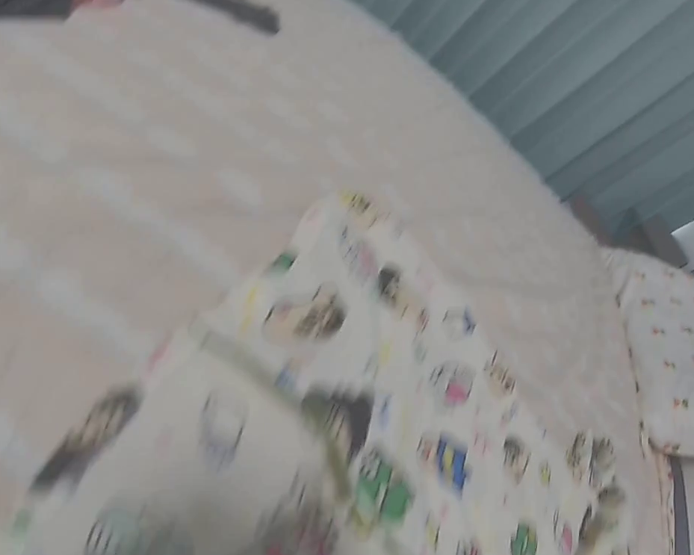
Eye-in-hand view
**Estimate depth: the surface at (355,514).**
18.4 cm or so.

**Where along the depth axis is the surface at (395,330), counting from the camera?**
28.2 cm.

**The surface at (252,220) — depth?**
Around 27.5 cm.

**Is the surface at (114,416) nearer to the point the photo was taken from than the surface at (618,307)?**
yes

**Estimate the camera's range to the surface at (205,328).**
Roughly 20.3 cm.

